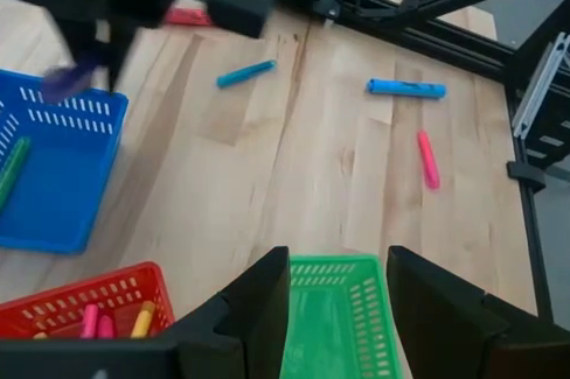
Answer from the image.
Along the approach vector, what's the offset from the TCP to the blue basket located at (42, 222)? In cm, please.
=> 20.6 cm
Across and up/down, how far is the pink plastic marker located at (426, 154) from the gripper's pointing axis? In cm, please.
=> right by 14.3 cm / down by 5.5 cm
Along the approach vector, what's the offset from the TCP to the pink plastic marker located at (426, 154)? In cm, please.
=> 38.3 cm
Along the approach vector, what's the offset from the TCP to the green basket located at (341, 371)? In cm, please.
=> 17.1 cm
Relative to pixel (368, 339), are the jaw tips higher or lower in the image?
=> higher
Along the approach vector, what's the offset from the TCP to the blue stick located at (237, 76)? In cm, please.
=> 38.6 cm
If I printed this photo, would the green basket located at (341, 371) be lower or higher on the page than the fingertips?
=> lower
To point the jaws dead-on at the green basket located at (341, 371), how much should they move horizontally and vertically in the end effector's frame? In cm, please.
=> right by 2.1 cm / down by 20.6 cm
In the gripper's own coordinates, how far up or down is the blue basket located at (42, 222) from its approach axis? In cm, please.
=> down by 7.5 cm
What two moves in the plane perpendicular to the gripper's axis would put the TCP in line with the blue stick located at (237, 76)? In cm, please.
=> left by 9.6 cm / up by 4.1 cm
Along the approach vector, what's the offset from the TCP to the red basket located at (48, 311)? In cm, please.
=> 13.3 cm
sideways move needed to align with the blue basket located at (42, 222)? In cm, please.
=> left by 24.4 cm
